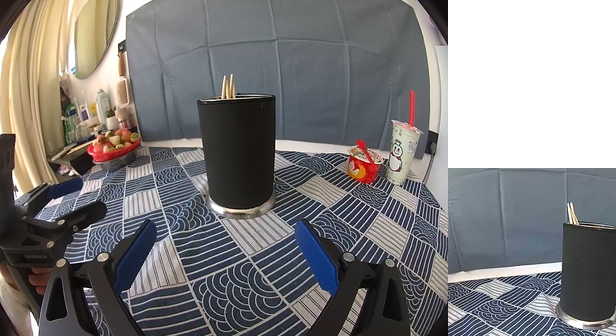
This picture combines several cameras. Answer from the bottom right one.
Can you estimate how far the surface at x=456, y=297 is from the surface at x=466, y=295? In inches, please. -> 0.9
Can you estimate how far the surface at x=544, y=244 is from the grey cloth backdrop at pixel x=532, y=198? In inches, please. -> 5.9
Can you estimate how far the surface at x=497, y=197 is from the black cylindrical utensil holder at pixel x=592, y=274? In inches, please. -> 14.6
Can you estimate how far the surface at x=496, y=212 is from the surface at x=535, y=229? In inches, please. -> 5.1
the black cylindrical utensil holder at pixel x=592, y=274 or the grey cloth backdrop at pixel x=532, y=198 nearer to camera -> black cylindrical utensil holder
